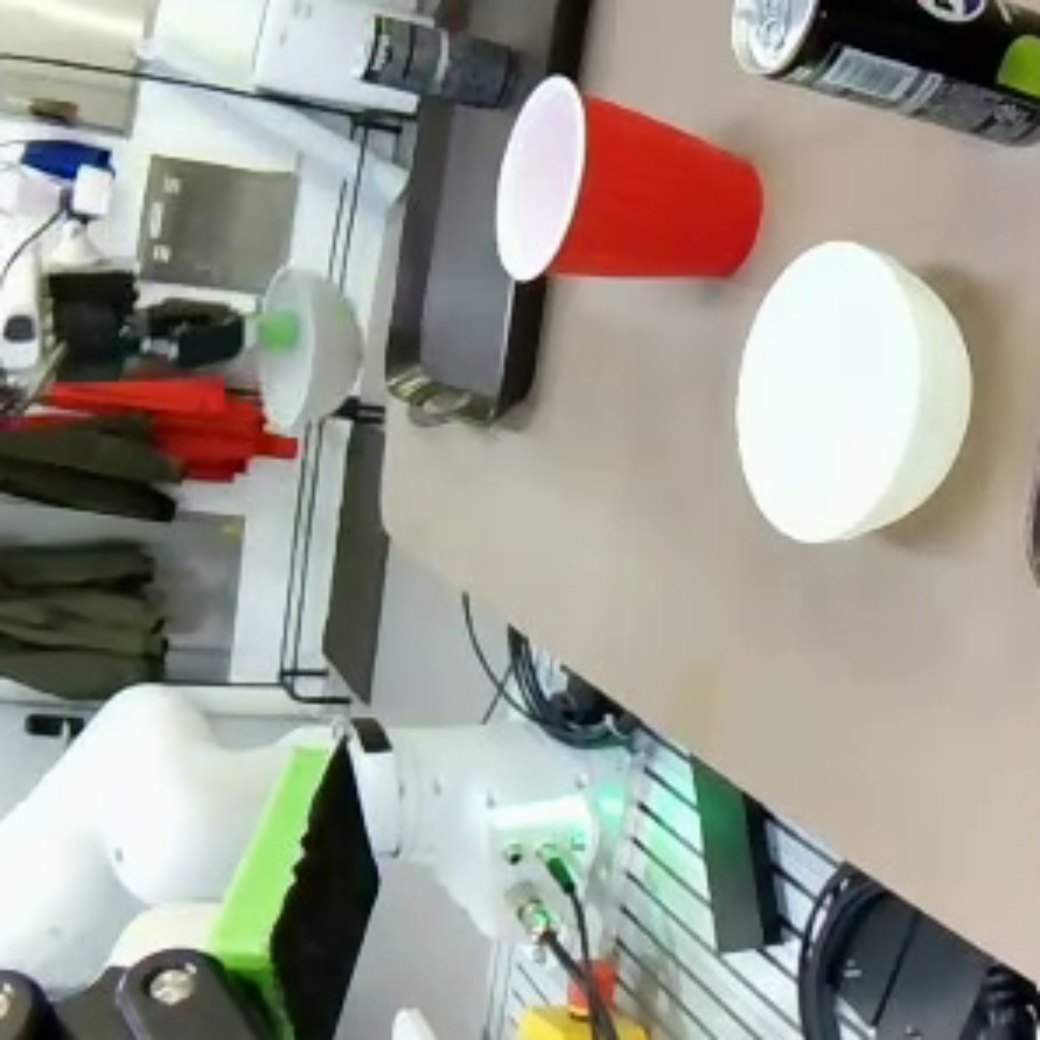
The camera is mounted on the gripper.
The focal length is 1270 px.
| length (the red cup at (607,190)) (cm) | 12 |
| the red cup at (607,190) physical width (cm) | 8 |
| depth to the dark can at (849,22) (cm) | 39 |
